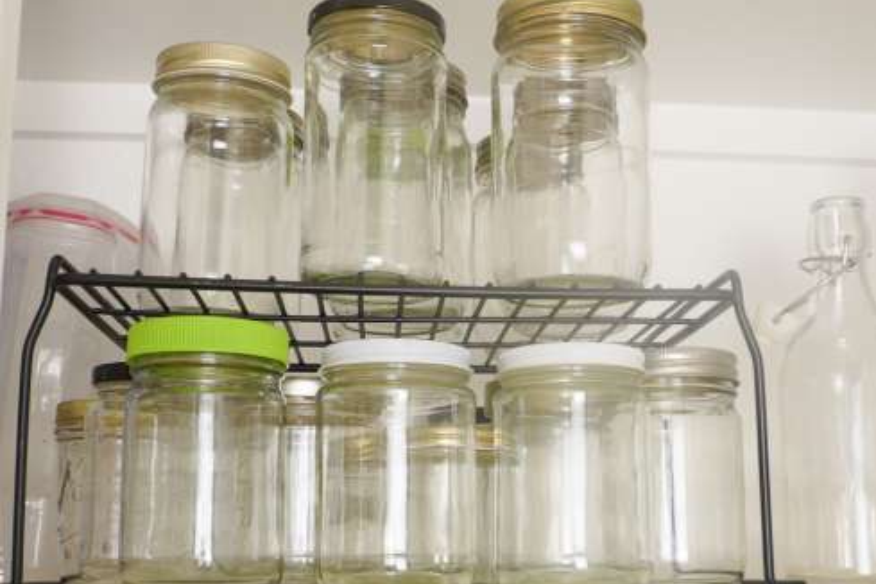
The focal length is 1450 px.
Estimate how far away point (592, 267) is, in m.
0.75
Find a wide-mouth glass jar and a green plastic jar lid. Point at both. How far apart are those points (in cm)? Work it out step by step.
Wide-mouth glass jar: at (574, 138), depth: about 77.7 cm
Green plastic jar lid: at (208, 337), depth: about 68.6 cm
Difference across the image: about 20.9 cm
Depth difference = 77.7 - 68.6 = 9.1 cm
Total distance = sqrt(difference across the image^2 + depth difference^2) = sqrt(20.9^2 + 9.1^2) = 22.8 cm
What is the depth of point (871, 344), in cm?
85.3
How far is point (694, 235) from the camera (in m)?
1.01
